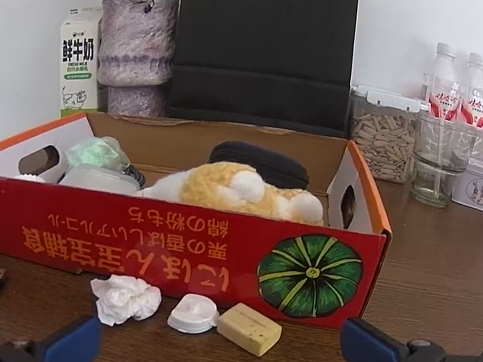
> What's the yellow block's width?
2.2 cm
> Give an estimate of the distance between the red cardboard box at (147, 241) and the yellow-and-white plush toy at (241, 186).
6.2 cm
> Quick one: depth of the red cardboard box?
21.0 cm
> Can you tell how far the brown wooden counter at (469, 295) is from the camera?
24.9 cm
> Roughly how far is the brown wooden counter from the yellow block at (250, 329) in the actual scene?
19.5 cm
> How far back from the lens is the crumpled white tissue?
20.0 cm
